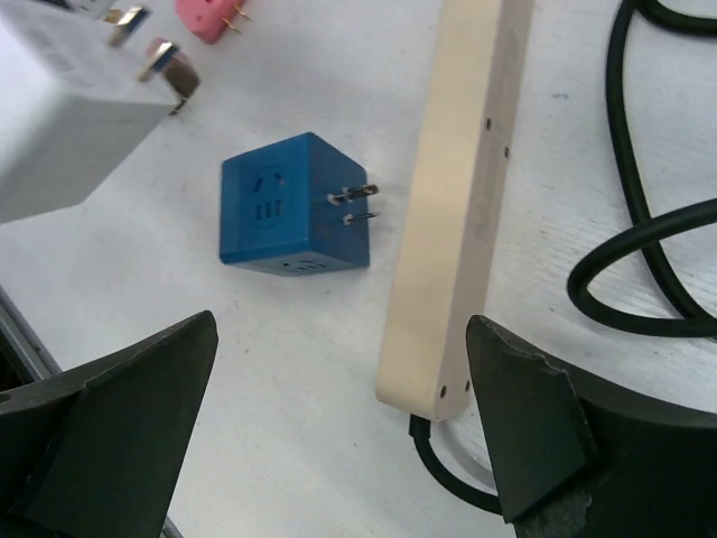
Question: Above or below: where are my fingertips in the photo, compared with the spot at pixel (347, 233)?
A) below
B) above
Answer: A

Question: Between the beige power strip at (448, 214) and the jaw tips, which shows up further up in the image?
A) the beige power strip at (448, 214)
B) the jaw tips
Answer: A

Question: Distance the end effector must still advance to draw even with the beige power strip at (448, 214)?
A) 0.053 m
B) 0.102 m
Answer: A

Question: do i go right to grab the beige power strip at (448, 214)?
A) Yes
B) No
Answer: A

